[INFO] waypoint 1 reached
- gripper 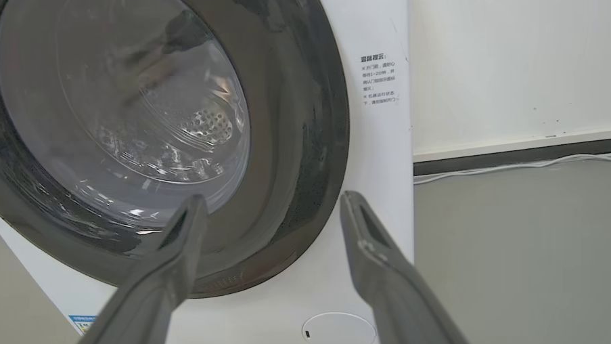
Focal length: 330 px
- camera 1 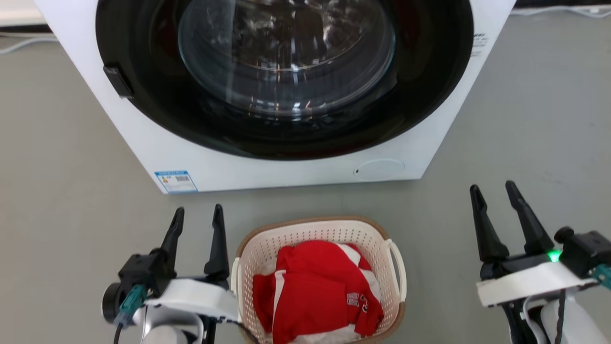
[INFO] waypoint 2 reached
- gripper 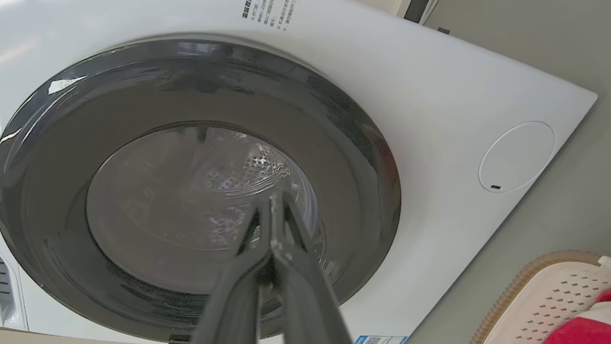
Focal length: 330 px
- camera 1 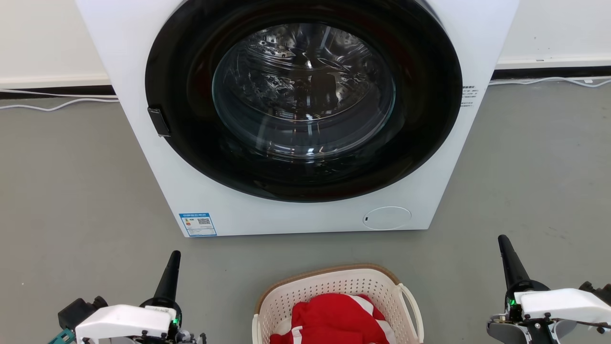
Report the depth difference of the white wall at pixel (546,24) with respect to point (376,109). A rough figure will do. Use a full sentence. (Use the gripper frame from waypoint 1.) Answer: The depth offset of the white wall at pixel (546,24) relative to point (376,109) is 324 millimeters.
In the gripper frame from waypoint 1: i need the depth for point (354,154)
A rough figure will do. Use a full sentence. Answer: The camera is separated from point (354,154) by 284 millimeters.
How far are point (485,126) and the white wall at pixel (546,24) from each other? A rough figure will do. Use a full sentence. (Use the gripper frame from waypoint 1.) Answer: Measured point to point, point (485,126) and the white wall at pixel (546,24) are 206 millimeters apart.
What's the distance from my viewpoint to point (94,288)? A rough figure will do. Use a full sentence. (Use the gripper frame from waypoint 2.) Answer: The z-distance from the camera to point (94,288) is 362 millimeters.
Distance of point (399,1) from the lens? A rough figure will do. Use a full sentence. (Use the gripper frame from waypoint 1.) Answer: The distance from the camera to point (399,1) is 221 millimeters.
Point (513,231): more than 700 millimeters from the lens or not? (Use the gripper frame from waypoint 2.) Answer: Nope.
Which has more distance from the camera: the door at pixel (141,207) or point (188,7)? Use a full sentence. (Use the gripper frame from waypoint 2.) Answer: Measured from the camera, the farther of point (188,7) and the door at pixel (141,207) is the door at pixel (141,207).
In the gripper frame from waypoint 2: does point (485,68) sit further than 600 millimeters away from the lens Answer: Nope.
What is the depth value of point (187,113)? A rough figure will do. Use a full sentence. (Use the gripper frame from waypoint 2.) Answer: Point (187,113) appears at a camera distance of 273 millimeters.
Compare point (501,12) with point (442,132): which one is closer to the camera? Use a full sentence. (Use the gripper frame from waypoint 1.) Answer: Depth-wise, of point (501,12) and point (442,132), the nearer is point (501,12).
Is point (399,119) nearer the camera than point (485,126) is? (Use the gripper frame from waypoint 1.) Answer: Yep.
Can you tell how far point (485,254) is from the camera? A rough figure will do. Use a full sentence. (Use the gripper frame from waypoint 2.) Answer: The photo places point (485,254) at a depth of 430 millimeters.
